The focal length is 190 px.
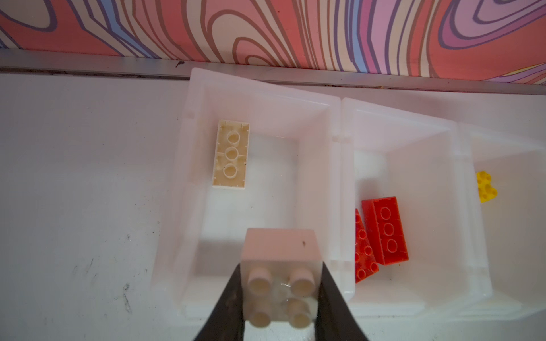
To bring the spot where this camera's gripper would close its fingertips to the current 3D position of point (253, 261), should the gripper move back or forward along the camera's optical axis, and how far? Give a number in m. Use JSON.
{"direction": "back", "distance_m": 0.021}

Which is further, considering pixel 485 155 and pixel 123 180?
pixel 485 155

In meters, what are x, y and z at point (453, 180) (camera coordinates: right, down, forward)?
(0.163, 0.011, 0.173)

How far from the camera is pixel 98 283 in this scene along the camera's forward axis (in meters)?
0.169

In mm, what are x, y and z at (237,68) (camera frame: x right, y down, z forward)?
(-49, -124, 255)

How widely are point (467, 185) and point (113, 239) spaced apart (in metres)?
0.326

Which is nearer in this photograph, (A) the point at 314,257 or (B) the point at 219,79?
(A) the point at 314,257

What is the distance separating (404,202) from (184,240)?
0.743 feet

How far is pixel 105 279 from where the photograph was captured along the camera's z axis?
17.1cm

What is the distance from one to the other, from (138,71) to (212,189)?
6.40 inches

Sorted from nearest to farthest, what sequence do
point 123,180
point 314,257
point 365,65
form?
point 314,257 < point 123,180 < point 365,65

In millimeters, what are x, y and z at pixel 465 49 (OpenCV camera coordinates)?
(274, -159, 272)

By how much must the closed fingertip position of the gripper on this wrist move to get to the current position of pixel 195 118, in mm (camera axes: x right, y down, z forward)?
(-55, -83, 39)

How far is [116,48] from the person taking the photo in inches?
8.65

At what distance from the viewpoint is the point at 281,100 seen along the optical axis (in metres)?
0.156

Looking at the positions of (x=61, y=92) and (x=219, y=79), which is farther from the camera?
(x=61, y=92)

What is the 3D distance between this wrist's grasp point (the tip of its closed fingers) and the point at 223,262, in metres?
0.113

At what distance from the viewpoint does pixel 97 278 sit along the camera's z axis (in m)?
0.170

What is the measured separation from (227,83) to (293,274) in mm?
128

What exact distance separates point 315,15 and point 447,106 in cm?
24.8

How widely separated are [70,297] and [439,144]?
1.182 ft

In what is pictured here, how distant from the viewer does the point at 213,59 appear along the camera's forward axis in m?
0.247

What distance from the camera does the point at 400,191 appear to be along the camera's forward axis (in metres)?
0.222

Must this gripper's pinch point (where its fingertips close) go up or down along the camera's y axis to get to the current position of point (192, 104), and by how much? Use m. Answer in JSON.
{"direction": "up", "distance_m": 0.092}

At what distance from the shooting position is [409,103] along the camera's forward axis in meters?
0.286

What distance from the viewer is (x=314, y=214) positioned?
0.540 feet

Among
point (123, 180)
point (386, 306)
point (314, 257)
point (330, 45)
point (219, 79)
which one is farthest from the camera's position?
point (330, 45)
